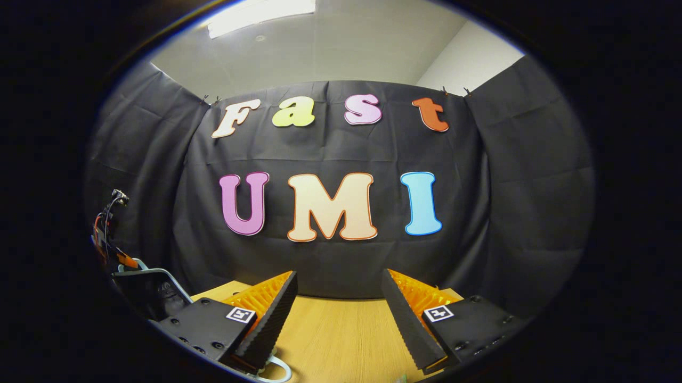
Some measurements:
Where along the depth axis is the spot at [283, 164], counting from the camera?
Approx. 0.713 m.
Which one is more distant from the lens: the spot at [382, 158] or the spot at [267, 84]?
The spot at [267, 84].
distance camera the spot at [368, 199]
Approx. 0.705 m.
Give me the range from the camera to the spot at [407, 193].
Approx. 0.706 m.
